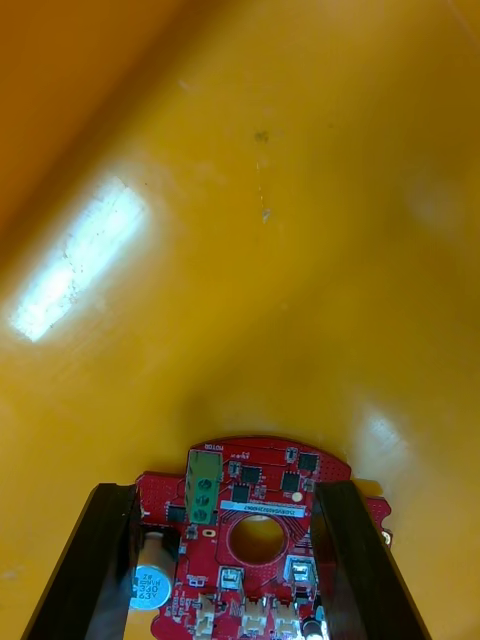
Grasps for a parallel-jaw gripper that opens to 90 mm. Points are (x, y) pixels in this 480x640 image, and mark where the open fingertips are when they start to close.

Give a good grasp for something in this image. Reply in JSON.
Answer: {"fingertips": [[153, 475], [253, 480]]}

